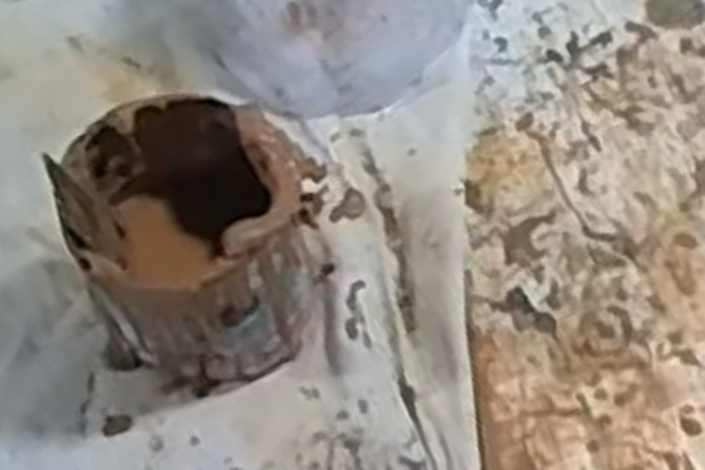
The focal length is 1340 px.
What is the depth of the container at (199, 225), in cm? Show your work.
Edge pixels: (196, 94), (198, 393)
Real size ≈ 8.8 cm
Size in pixels = √((198 - 196)² + (393 - 94)²) = 299 px
Depth = focal length · real size / size in pixels = 1340 · 8.8 / 299 = 39.4 cm
